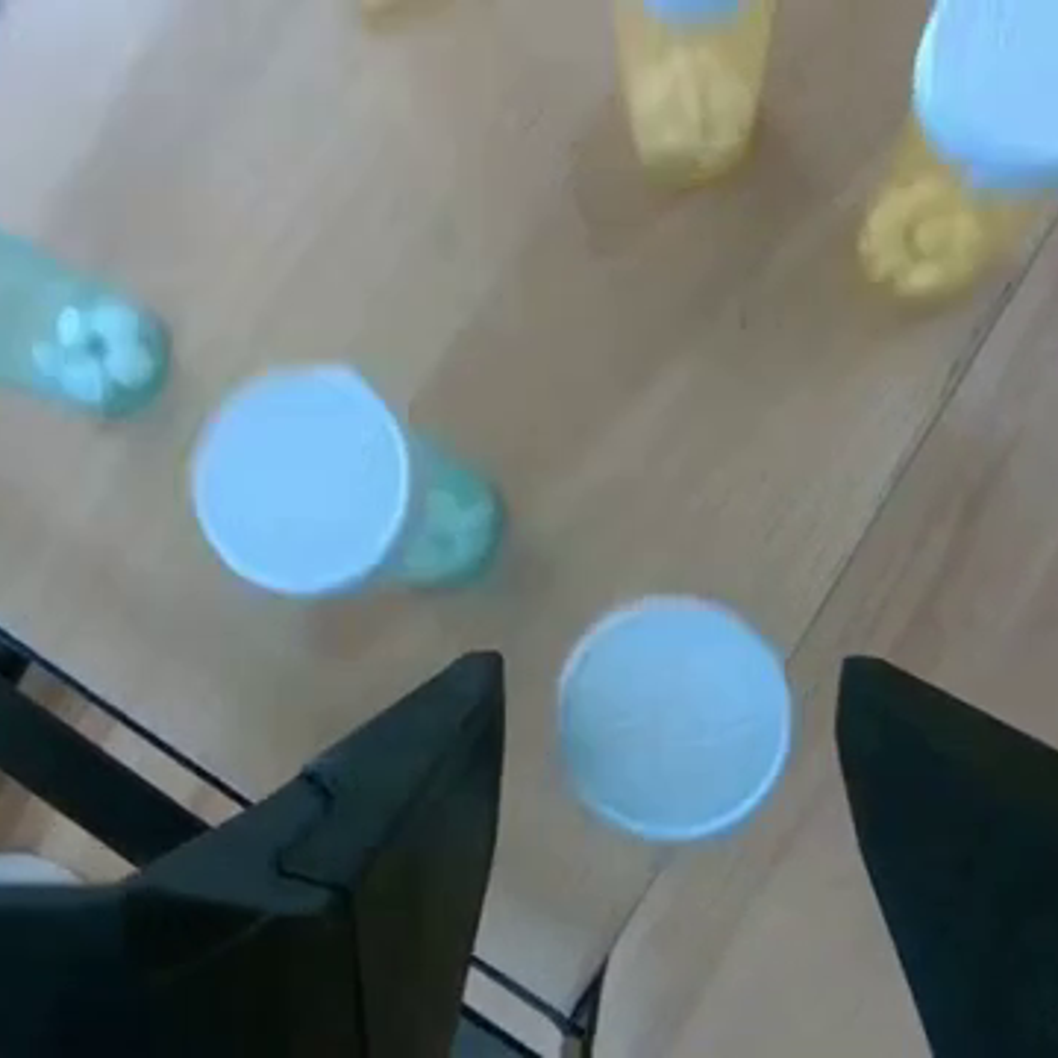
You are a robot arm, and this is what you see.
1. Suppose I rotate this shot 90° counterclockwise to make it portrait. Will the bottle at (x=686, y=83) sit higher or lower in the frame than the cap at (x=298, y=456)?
higher
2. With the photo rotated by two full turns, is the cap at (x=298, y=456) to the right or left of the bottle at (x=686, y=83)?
left
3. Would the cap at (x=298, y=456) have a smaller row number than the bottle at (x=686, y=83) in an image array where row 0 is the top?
no
